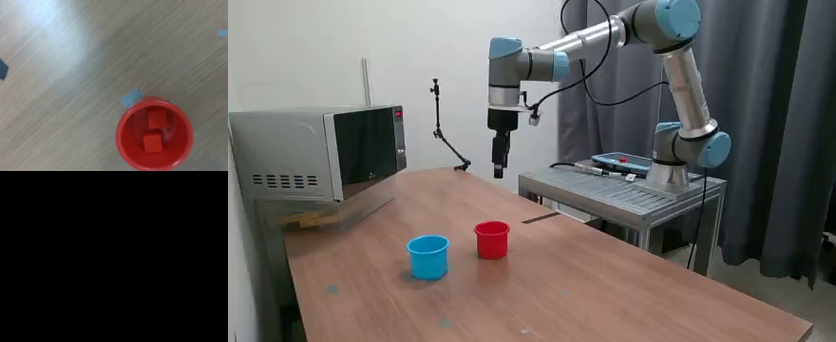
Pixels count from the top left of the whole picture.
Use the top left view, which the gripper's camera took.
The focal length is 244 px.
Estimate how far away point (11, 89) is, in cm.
37.2
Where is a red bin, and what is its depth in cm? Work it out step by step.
Position in the image: (155, 161)
Edge pixels: (129, 164), (180, 108)
Span in the image = sqrt((180 - 129)^2 + (164 - 108)^2) = 76 px
True span ≈ 9.5 cm
Depth = focal length * true span / span in the image = 244 * 9.5 / 76 = 30.5 cm
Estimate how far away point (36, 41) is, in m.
0.355
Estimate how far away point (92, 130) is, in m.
0.382
